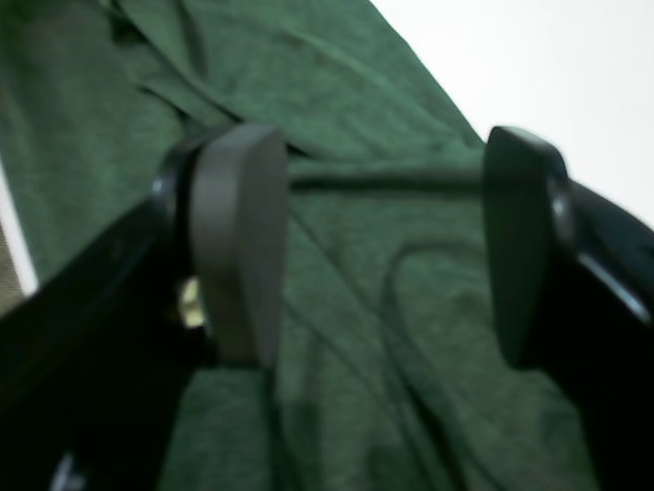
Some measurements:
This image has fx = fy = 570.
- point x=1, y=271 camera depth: 114.9 cm
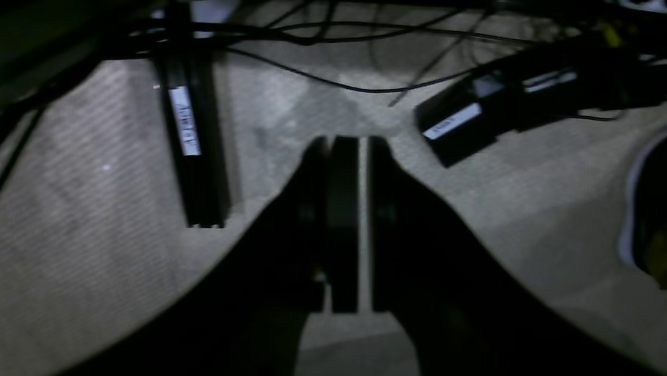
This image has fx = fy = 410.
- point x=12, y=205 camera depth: 63.1 cm
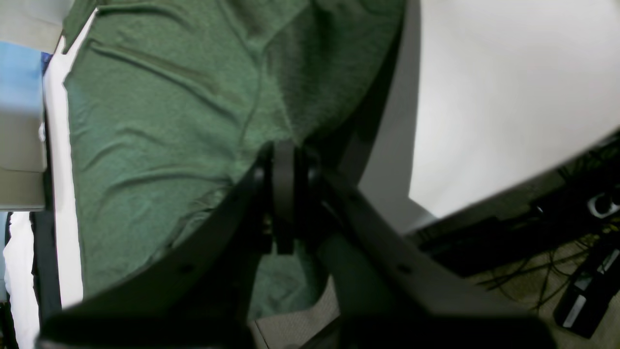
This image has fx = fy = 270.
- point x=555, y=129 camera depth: 11.9 cm
